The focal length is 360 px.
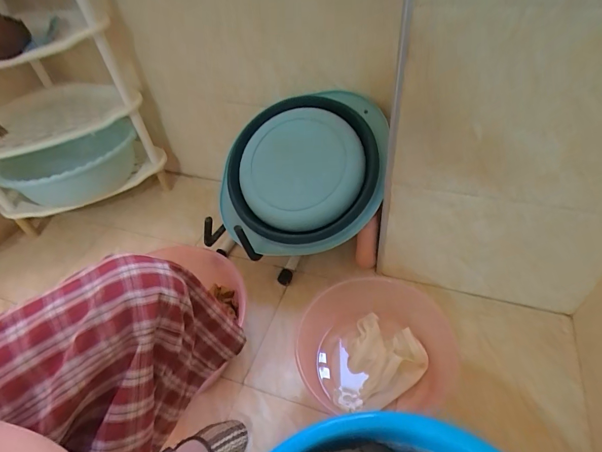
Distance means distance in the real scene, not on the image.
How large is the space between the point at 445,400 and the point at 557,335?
287 mm

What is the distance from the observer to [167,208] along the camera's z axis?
1.19m

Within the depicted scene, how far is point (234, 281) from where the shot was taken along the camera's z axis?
2.614 ft

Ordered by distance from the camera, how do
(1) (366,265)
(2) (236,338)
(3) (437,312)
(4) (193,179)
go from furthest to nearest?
(4) (193,179) > (1) (366,265) > (3) (437,312) > (2) (236,338)

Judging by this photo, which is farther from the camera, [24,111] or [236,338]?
[24,111]

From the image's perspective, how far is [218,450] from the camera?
2.047 feet

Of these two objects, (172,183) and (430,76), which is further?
(172,183)

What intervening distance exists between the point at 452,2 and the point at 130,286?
50.9 cm

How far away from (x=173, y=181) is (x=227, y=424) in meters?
0.84

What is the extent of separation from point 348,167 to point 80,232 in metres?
0.85

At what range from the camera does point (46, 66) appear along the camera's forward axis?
1036 millimetres

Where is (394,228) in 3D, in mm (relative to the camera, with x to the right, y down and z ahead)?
(202, 6, 779)

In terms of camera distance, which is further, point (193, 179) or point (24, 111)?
point (193, 179)

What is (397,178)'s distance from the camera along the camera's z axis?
2.291ft

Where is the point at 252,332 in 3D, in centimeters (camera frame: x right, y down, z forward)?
(-11.2, 24.7, 83.9)

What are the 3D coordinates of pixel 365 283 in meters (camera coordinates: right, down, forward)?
(0.133, 0.119, 0.754)

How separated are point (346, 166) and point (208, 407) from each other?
55.7 cm

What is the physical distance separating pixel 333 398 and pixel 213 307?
34.5cm

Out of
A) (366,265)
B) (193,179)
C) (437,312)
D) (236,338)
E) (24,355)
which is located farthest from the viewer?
(193,179)

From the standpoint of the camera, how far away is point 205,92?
98.8cm

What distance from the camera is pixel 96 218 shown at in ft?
3.64

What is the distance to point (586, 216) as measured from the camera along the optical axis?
23.73 inches

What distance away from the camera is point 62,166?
1.11 metres
